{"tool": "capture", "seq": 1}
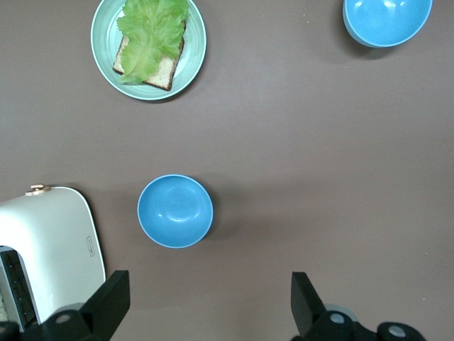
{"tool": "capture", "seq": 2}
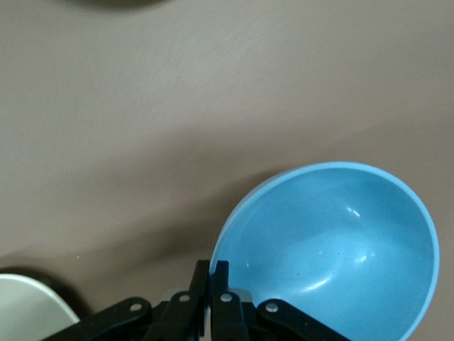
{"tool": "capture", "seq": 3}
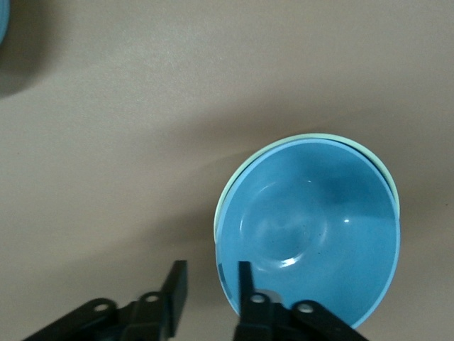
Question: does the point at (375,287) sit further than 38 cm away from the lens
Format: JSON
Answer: {"result": false}

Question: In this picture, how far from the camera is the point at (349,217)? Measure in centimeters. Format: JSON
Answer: {"result_cm": 22.5}

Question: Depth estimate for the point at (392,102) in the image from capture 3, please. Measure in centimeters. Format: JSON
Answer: {"result_cm": 23.2}

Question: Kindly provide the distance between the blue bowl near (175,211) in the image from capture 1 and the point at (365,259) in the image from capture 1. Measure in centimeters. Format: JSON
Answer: {"result_cm": 38.7}

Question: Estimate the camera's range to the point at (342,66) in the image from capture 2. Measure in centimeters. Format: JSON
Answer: {"result_cm": 21.7}

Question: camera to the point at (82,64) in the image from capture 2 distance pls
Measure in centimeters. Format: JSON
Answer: {"result_cm": 20.0}

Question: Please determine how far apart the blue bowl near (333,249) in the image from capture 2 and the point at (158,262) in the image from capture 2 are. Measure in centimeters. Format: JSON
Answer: {"result_cm": 14.6}

